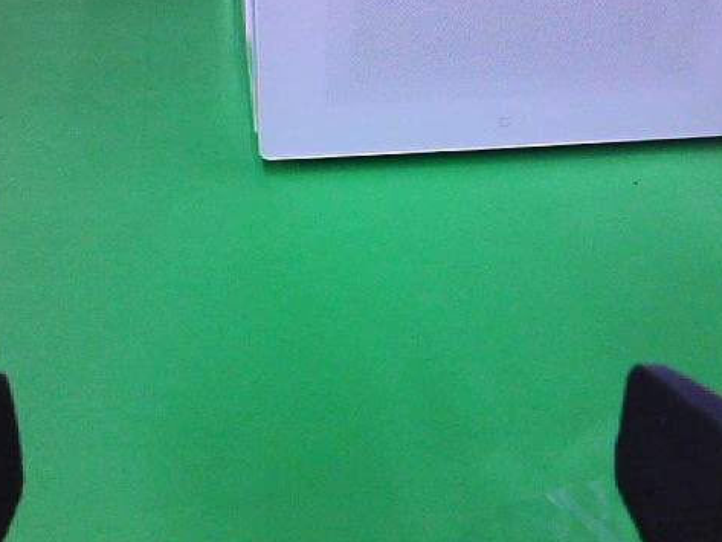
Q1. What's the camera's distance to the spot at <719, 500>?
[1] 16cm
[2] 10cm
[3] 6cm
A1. 2

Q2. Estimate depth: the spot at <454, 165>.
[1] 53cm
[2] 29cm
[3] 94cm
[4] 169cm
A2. 1

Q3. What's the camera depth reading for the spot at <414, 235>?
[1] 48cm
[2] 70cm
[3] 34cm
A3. 1

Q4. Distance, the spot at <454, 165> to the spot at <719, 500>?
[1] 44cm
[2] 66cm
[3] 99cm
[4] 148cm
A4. 1

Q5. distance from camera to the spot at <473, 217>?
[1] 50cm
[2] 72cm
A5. 1

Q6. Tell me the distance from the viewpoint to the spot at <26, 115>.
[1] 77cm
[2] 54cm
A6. 2

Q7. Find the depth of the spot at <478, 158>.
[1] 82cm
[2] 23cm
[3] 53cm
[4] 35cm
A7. 3

